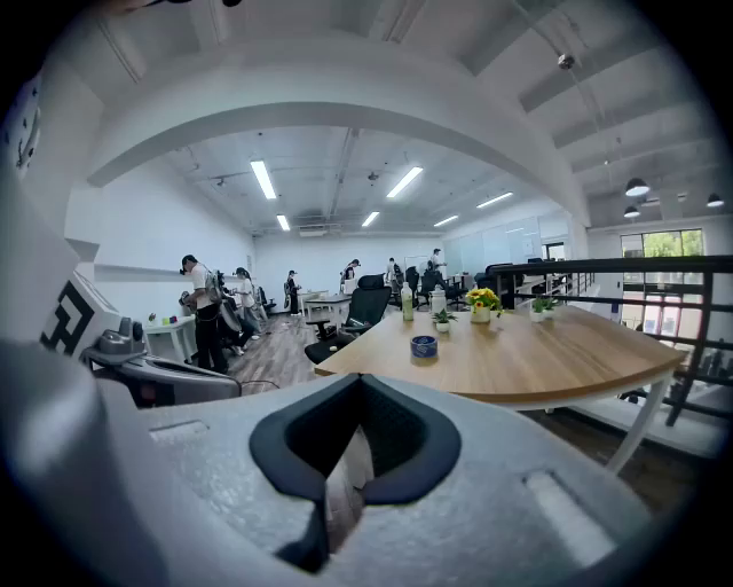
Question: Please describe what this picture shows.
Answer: The picture shows a bright, white-walled room seen through a wide-angle lens, with a gripper in the foreground, a wooden table holding plants and other small items, and several people standing in the background.

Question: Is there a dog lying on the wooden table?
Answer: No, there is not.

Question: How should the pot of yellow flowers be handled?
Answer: It should be grasped gently by the pot and kept upright, without squeezing the flowers.

Question: So which is further, the surface at (241, 173) or the surface at (487, 267)?
Answer: surface at (241, 173)

Question: So how far away from us is the surface at (416, 154) in this picture? [feet] Number only.
Answer: 9.7

Question: Please identify which of the surface at (288, 280) and the surface at (407, 188) is nearest the camera.
Answer: surface at (407, 188)

Question: Tell me the distance from the viewpoint to the tape at (424, 345). [feet] Number only.
Answer: 1.7

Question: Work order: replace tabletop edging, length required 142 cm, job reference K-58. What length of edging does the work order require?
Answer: 142 cm

